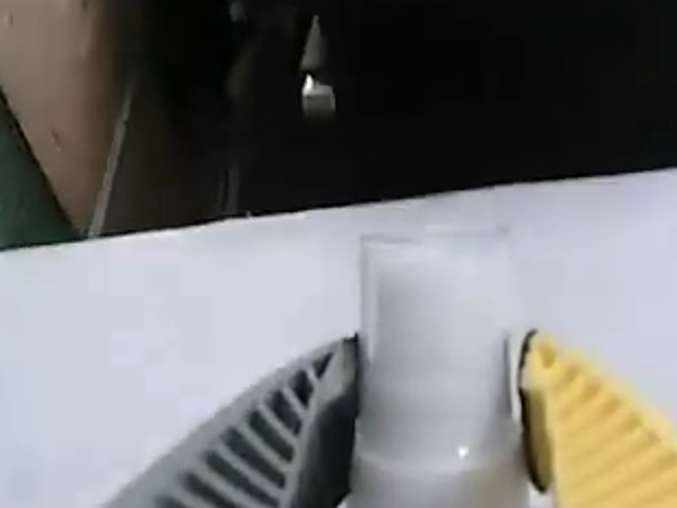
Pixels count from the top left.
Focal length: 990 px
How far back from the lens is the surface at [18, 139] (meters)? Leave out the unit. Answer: 1.278
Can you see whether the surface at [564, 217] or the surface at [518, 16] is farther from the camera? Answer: surface at [518, 16]
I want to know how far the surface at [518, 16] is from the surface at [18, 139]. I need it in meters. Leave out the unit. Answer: 0.768
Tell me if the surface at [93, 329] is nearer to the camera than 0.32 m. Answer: no
